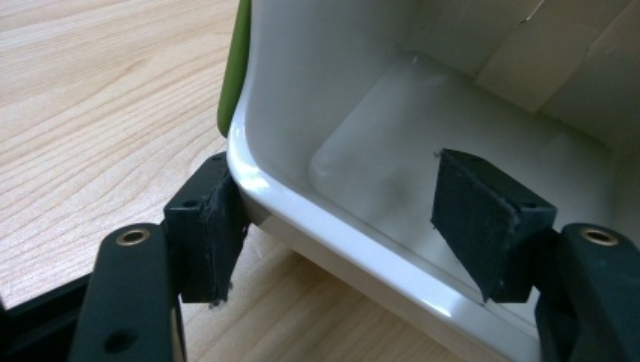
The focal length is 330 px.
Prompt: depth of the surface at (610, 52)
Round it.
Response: 15cm

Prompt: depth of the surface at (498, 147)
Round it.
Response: 17cm

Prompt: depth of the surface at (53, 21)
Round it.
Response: 18cm

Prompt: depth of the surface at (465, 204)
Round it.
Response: 9cm

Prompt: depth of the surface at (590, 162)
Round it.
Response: 17cm

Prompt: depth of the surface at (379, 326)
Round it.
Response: 12cm

